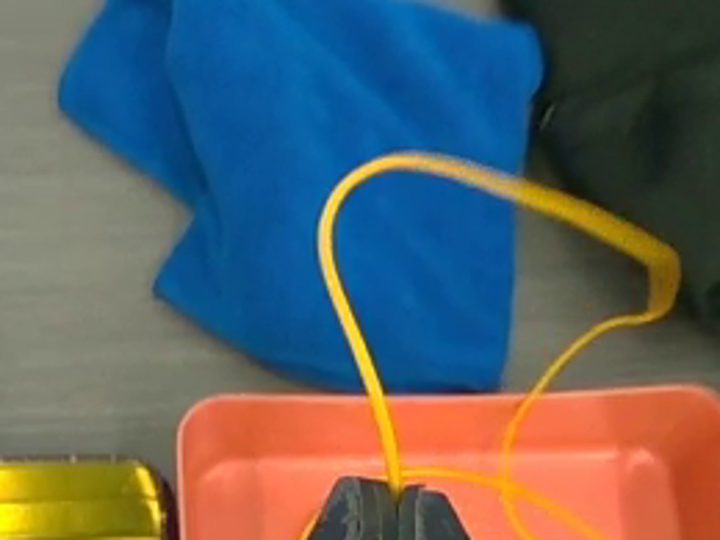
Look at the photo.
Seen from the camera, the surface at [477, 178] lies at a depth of 42 centimeters.
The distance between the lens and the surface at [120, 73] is 44 centimeters.
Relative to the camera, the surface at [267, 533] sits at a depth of 38 centimeters.
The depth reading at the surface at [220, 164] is 40 centimeters.
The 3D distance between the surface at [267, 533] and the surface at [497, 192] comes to 16 centimeters.
